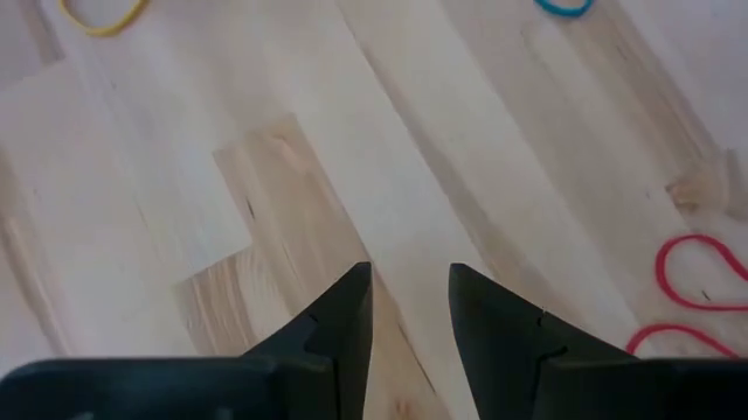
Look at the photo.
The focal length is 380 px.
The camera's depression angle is 81 deg.
